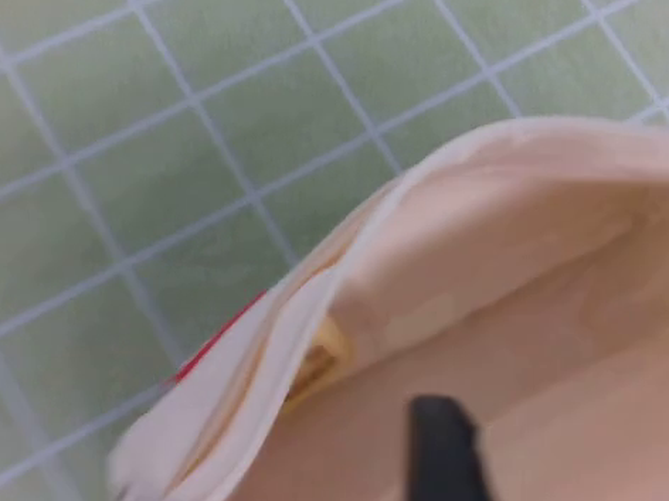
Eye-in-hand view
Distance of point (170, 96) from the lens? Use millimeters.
Somewhere near 295 mm.

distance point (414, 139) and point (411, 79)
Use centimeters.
It's about 2.4 cm.

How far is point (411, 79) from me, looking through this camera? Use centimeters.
The camera is 31.7 cm from point (411, 79).

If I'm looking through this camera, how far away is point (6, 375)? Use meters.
It's about 0.254 m away.

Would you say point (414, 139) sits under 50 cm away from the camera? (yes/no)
yes

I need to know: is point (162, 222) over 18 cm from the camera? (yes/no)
yes

